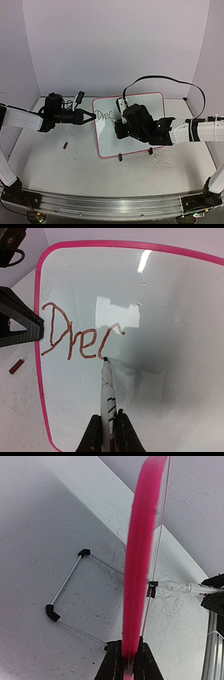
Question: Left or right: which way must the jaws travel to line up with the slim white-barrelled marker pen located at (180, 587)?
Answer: My answer: right.

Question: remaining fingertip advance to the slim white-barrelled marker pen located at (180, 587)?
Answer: About 0.071 m, forward only.

